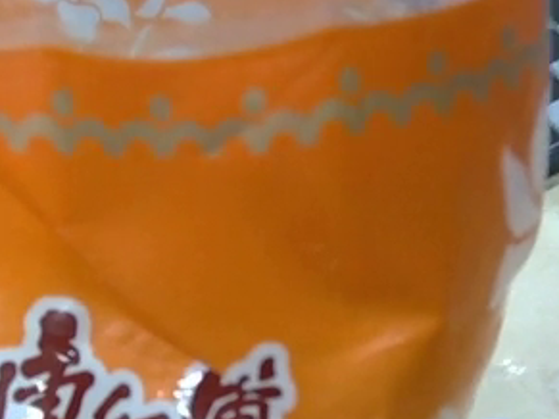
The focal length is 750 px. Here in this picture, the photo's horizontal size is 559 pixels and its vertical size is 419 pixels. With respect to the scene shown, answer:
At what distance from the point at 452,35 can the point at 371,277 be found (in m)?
0.016

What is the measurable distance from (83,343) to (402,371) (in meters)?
0.021

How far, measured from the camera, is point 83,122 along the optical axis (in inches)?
1.78

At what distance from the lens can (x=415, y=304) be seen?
1.98 inches

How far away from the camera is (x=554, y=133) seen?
1.767 ft

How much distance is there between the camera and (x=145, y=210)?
0.151 feet

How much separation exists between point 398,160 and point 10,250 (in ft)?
0.082

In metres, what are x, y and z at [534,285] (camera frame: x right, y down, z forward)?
(0.160, 0.048, 0.476)

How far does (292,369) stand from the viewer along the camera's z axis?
4.8 cm

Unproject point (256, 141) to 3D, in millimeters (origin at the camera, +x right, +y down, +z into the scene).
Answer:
(-1, -4, 46)

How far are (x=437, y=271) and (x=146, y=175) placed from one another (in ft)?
0.066

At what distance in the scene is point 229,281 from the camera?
47 millimetres

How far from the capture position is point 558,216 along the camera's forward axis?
1.681 ft

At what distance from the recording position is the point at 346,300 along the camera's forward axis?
49mm

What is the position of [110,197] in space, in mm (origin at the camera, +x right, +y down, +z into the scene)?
(-10, -1, 46)

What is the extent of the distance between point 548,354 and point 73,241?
0.437 metres

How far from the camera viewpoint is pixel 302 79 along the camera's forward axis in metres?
0.045
